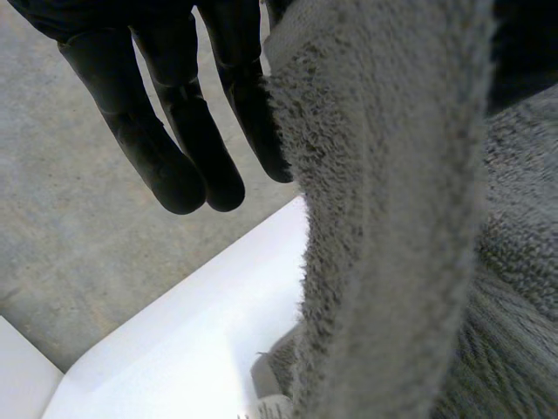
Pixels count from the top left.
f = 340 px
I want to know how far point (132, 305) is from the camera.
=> I'd estimate 21.4 in.
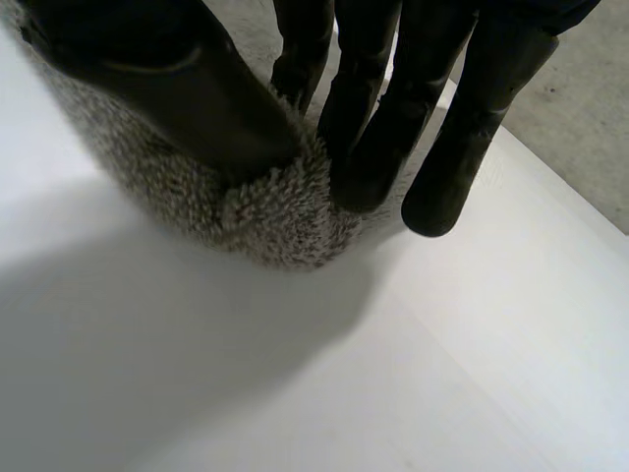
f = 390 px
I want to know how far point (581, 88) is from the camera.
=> I'd estimate 21.0 in.
